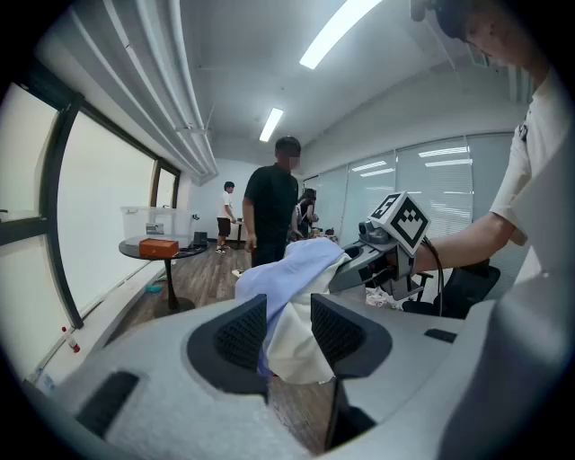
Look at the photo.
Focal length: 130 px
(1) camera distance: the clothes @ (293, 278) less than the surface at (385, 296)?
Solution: Yes
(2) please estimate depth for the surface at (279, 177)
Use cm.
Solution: 103.7 cm
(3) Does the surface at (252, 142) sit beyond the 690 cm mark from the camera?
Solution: No
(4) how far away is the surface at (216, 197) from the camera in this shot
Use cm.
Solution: 363.9 cm
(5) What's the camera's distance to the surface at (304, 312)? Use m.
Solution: 0.127 m
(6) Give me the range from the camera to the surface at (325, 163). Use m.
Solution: 3.306 m
